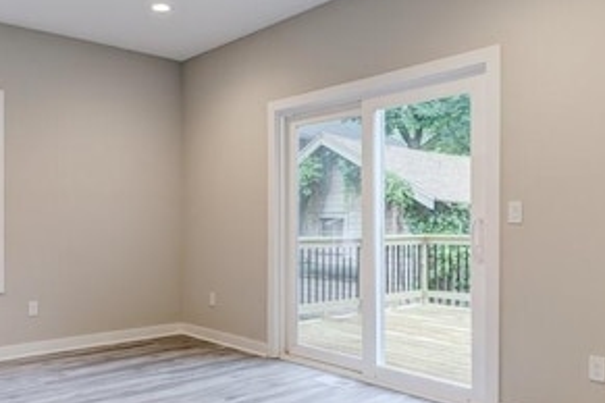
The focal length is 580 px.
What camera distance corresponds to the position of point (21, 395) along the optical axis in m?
3.61

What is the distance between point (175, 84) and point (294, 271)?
235 centimetres

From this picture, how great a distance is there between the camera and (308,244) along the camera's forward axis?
4762 millimetres

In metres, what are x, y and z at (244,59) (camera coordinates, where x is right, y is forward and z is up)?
(-0.53, 5.14, 1.24)

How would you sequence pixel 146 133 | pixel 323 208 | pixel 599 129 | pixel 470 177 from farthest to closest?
pixel 146 133
pixel 323 208
pixel 470 177
pixel 599 129

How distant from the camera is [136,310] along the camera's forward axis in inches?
213

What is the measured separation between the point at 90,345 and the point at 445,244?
3236 mm

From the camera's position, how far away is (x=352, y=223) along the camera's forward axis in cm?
441

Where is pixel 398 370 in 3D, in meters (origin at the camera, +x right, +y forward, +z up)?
(0.63, 3.95, -1.15)

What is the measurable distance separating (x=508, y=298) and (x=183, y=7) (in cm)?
304

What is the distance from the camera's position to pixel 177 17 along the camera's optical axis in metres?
4.60

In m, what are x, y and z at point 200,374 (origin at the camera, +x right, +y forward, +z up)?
(-0.77, 4.21, -1.29)

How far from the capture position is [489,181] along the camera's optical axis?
343cm

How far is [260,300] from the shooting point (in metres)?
4.94

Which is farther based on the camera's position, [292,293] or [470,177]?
[292,293]

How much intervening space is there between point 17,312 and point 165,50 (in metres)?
2.72

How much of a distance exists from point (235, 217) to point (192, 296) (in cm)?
104

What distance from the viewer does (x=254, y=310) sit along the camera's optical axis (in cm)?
500

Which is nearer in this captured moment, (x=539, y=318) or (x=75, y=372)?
(x=539, y=318)

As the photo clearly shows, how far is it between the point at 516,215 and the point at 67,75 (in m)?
3.86

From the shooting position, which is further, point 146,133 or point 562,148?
point 146,133

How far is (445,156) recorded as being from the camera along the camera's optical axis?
148 inches

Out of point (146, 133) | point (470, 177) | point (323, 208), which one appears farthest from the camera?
point (146, 133)
